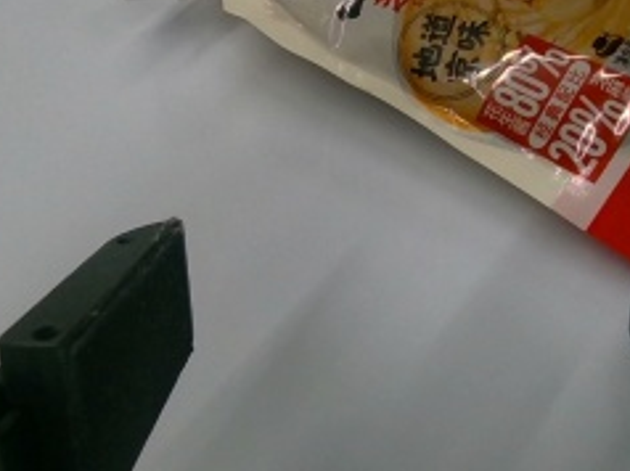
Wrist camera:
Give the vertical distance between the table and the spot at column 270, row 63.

0.0 centimetres

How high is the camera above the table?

12.2 centimetres

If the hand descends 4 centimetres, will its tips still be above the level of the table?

no

